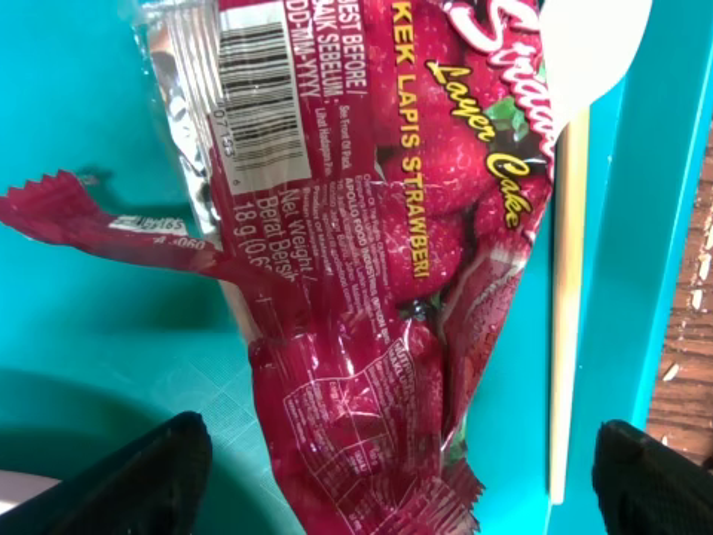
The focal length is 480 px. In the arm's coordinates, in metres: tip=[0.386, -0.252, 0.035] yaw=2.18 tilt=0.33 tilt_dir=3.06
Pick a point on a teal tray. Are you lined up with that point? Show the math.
Teal tray: pixel (86, 344)
Spot straight below the gripper: (397, 431)
Offset right in the picture ~ -0.069 m
Offset up in the picture ~ 0.010 m
Picture right, in the arm's axes = (cos(yaw), sin(yaw)) = (cos(2.18), sin(2.18)) = (-0.572, 0.820)
Picture up, in the arm's axes = (-sin(yaw), cos(yaw)) = (-0.820, -0.572)
Move = offset right * picture right + offset up * picture up = -0.069 * (-0.572, 0.820) + 0.010 * (-0.820, -0.572) = (0.031, -0.062) m
Target = tip + move = (0.386, -0.252) + (0.031, -0.062) = (0.417, -0.314) m
Distance to move = sqrt(0.031**2 + (-0.062)**2) = 0.069 m
Lined up (within 0.02 m)? 0.069 >= 0.02, so no
